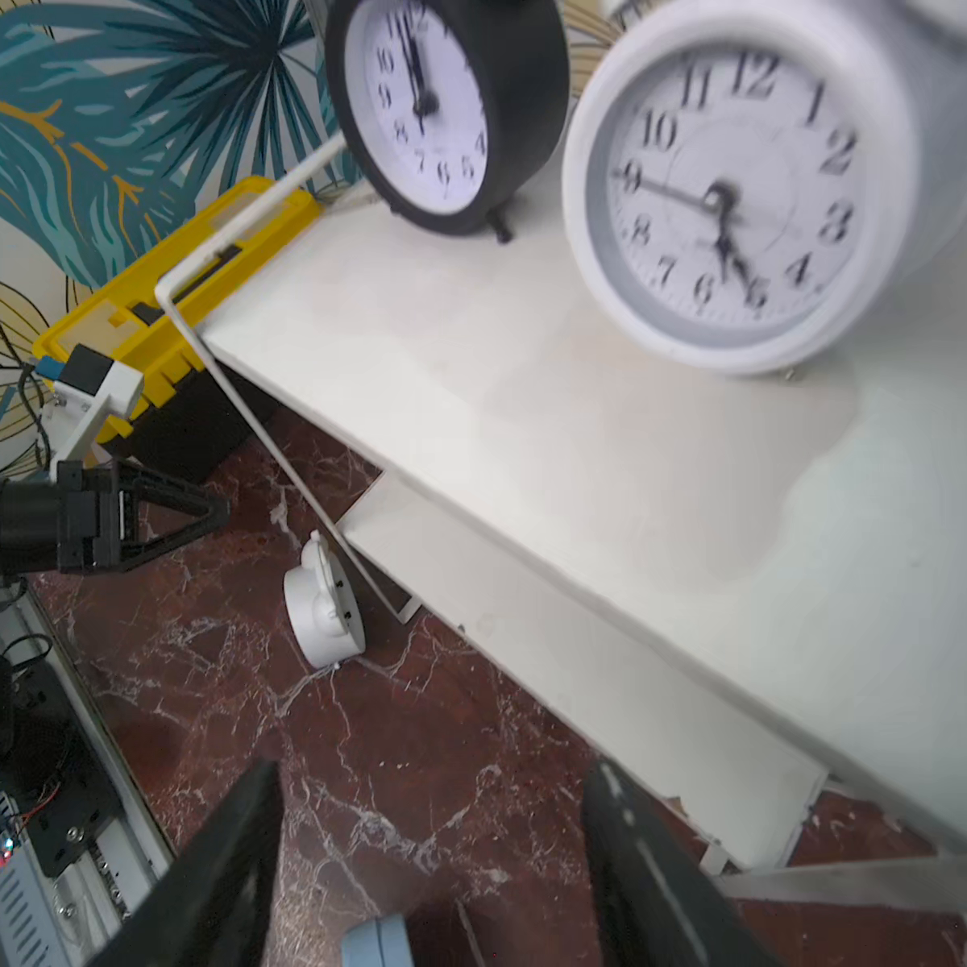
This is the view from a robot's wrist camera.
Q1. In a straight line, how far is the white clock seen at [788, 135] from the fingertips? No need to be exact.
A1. 6 inches

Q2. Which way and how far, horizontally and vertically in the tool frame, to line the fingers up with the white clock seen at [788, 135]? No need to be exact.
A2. 3 inches to the right, then 4 inches up

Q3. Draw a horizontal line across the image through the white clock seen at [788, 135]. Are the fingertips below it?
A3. yes

